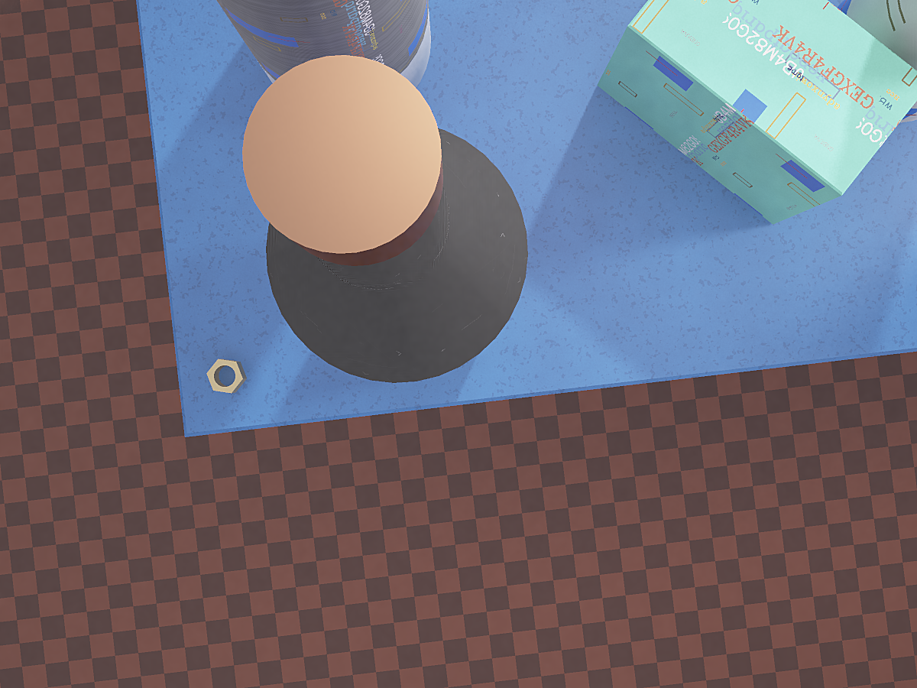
A straight line from the bottle at x=367, y=205 to the nut at x=215, y=378 would be 12.5 in long.
A straight line from pixel x=487, y=280 to pixel x=313, y=183 would be 3.8 in long.
A straight line from pixel x=788, y=114 to pixel x=371, y=269 would be 10.4 in long.
A straight line from pixel x=774, y=27 to pixel x=742, y=179 would be 3.0 in long.
Depth comparison of the nut at x=215, y=378 and the bottle at x=367, y=205: the farther is the nut.
The camera is separated from pixel x=487, y=280 by 8.5 in.
Weighing pixel x=774, y=27 against pixel x=313, y=183 for camera distance, the nearer is pixel x=313, y=183.
Of pixel x=788, y=114 and pixel x=742, y=179, the more remote from the camera is pixel x=742, y=179.
